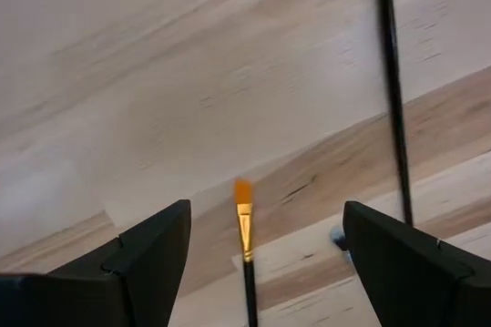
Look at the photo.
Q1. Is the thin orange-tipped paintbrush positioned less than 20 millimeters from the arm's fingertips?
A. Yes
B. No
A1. B

